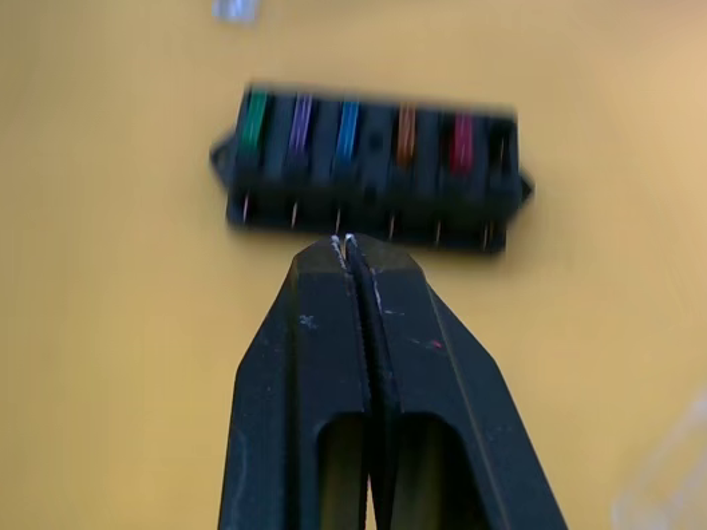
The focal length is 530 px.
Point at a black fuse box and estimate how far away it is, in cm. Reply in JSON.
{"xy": [409, 171], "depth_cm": 15.8}
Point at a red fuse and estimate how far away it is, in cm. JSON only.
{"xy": [462, 138], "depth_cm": 16.0}
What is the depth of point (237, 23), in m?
0.216
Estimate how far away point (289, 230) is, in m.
0.175
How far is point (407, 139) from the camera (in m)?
0.161
